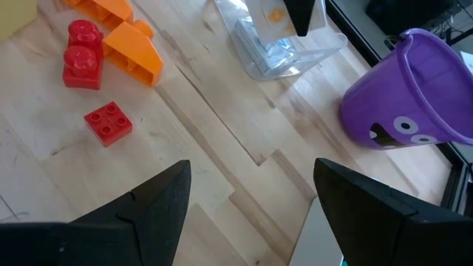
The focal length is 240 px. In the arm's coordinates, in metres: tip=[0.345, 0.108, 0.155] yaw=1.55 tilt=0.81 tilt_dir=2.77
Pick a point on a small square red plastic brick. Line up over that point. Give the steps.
Small square red plastic brick: at (109, 123)
Spot straight below the gripper: (191, 205)
Offset right in the picture ≈ -0.090 m
Offset up in the picture ≈ 0.070 m
Picture right, in the arm's axes = (cos(yaw), sin(yaw)) = (cos(1.55), sin(1.55)) = (0.021, 1.000)
Picture up, in the arm's axes = (-sin(yaw), cos(yaw)) = (-1.000, 0.021)
Move = offset right × picture right + offset up × picture up = -0.090 × (0.021, 1.000) + 0.070 × (-1.000, 0.021) = (-0.072, -0.089) m
Goal = tip + move = (0.345, 0.108) + (-0.072, -0.089) = (0.273, 0.019) m
Length of the move = √((-0.072)² + (-0.089)²) = 0.114 m
Lined up to begin with (within 0.02 m)? 0.114 ≥ 0.02, so no
